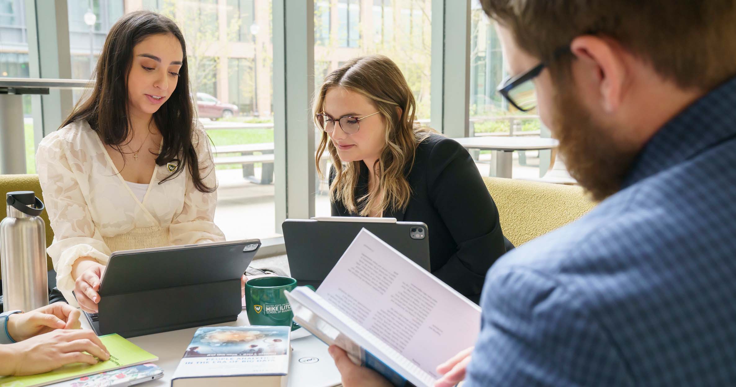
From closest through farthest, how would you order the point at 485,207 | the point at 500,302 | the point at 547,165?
the point at 500,302 < the point at 485,207 < the point at 547,165

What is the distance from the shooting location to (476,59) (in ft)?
15.7

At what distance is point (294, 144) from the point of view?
12.3ft

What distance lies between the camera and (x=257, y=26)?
3752 millimetres

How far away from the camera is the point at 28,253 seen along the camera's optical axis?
124cm

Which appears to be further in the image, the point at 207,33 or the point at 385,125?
the point at 207,33

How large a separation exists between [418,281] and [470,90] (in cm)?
399

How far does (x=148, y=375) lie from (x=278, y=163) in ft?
9.61

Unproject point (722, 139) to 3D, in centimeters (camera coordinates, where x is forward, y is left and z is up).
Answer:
(49, -31, 5)

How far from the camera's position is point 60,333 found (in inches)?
41.9

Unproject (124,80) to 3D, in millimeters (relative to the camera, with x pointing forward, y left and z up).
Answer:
(1883, 818, 379)

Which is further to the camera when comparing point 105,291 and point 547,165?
point 547,165

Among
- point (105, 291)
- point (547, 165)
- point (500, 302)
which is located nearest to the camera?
point (500, 302)

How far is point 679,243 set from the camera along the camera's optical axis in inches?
17.4

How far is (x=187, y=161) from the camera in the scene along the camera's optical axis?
2.03 metres

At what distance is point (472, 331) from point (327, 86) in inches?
49.3

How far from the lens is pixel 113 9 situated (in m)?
3.15

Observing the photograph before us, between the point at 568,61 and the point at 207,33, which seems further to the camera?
the point at 207,33

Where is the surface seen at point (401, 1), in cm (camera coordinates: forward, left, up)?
(448, -26, 154)

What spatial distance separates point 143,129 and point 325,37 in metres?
2.19

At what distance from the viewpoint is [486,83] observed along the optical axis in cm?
488

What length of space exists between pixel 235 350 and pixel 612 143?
769 millimetres

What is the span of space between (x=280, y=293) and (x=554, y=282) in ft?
2.74
